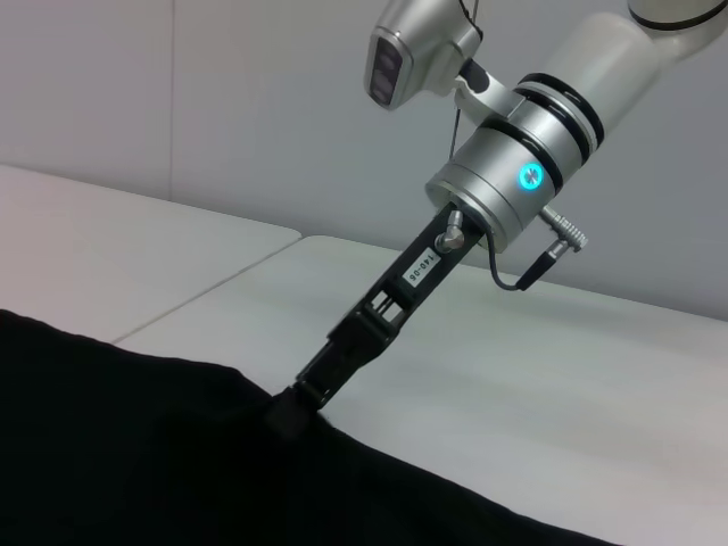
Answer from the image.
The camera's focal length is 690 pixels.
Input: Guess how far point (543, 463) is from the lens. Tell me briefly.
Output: Estimated at 45.7 centimetres.
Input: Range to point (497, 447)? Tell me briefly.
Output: Its depth is about 46.7 centimetres.
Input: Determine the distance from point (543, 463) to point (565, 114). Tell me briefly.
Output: Looks like 22.3 centimetres.
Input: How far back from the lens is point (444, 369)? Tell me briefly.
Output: 57.0 centimetres, roughly.
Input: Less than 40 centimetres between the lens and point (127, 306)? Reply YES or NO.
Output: NO
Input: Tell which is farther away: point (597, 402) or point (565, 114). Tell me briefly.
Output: Point (597, 402) is deeper.
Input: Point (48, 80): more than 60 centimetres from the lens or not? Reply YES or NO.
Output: YES
